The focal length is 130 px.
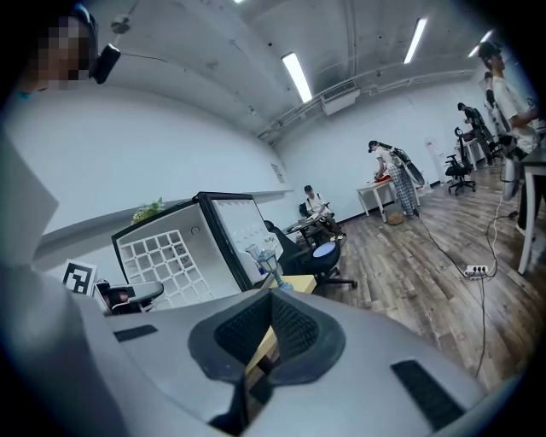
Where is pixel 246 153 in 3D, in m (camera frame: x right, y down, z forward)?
(-0.479, -1.259, 2.114)

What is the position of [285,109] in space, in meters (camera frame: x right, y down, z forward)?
(0.268, -2.602, 2.369)

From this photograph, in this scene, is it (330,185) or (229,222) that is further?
(330,185)

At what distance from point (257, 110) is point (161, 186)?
2.461 metres

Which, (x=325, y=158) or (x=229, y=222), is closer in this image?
(x=229, y=222)

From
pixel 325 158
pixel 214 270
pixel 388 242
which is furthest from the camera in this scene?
pixel 325 158

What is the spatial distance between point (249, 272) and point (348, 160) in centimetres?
339.2

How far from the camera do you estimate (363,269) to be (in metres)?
1.238

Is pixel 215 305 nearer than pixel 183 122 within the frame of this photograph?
Yes

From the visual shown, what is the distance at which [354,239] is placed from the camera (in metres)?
2.021

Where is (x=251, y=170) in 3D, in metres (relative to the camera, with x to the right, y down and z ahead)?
(-0.372, -0.881, 2.026)

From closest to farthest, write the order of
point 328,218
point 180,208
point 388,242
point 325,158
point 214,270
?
point 180,208 < point 214,270 < point 388,242 < point 328,218 < point 325,158

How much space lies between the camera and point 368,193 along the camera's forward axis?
104.21 inches

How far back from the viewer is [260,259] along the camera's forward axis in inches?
16.87

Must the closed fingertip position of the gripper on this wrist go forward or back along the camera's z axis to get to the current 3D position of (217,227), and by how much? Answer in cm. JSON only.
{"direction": "forward", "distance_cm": 33.7}

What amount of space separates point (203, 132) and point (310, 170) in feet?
8.452

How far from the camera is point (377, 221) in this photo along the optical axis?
2.132 meters

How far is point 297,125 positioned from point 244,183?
2669mm

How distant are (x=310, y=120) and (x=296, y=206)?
7.825ft

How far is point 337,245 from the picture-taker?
112.9 cm

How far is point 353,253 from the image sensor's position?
1656 mm

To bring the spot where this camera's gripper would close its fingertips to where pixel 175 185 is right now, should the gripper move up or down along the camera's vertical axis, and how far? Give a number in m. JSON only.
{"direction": "up", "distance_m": 0.373}

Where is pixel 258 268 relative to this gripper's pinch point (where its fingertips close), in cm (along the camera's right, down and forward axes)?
(-5.3, 12.2, 37.3)

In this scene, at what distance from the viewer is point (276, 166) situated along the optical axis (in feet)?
10.121

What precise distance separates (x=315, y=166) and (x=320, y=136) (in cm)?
84.4

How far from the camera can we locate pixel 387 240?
4.722 feet

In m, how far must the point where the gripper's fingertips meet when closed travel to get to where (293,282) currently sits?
0.436
